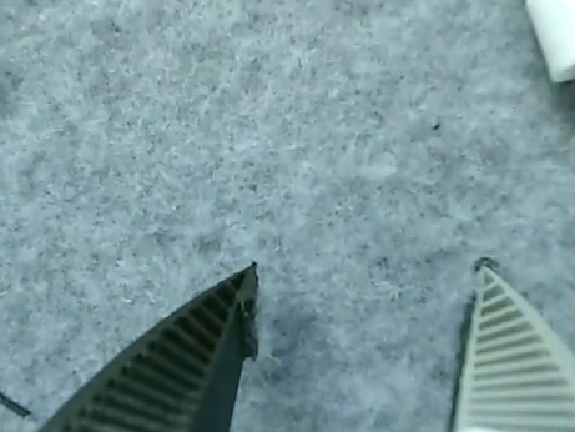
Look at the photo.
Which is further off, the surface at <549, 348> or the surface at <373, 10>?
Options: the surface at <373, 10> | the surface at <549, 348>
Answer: the surface at <373, 10>
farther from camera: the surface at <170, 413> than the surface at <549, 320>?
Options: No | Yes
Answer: No
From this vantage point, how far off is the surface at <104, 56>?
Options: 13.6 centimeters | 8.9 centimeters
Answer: 13.6 centimeters
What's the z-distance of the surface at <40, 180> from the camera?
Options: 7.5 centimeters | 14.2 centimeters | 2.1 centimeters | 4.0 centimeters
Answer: 14.2 centimeters
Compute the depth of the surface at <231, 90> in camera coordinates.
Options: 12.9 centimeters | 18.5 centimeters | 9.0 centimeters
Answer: 12.9 centimeters
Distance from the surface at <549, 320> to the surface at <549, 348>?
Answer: 2.2 centimeters.
